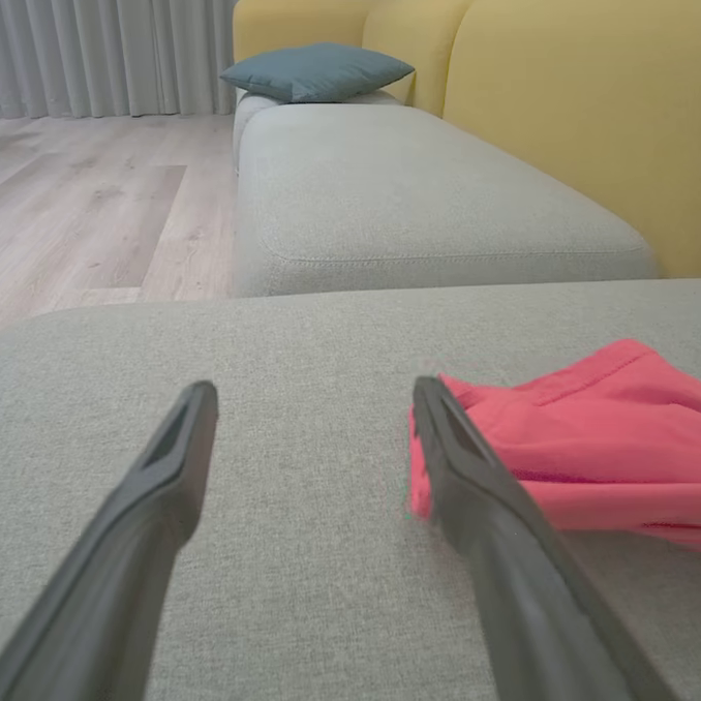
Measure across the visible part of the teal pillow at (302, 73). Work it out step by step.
Physical span ≈ 64.7 cm
Edge pixels: (220, 77), (412, 68)
Span in the image = √((412 − 220)² + (77 − 68)²) = 192 px
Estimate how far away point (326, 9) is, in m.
2.445
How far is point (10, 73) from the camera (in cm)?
315.8
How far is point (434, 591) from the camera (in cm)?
21.1
